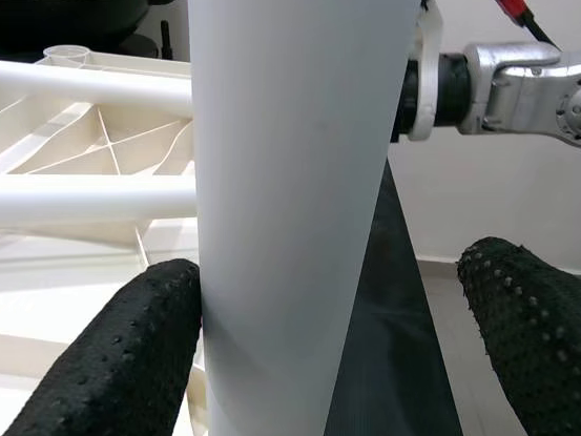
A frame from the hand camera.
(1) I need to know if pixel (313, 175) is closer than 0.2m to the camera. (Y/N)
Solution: Y
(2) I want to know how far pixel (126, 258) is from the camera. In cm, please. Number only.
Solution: 28.4
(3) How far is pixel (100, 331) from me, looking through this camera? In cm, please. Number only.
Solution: 6.8
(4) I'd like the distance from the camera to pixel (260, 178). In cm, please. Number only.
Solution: 7.0
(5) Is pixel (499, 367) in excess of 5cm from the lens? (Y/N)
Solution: Y
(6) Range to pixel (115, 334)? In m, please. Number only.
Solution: 0.067
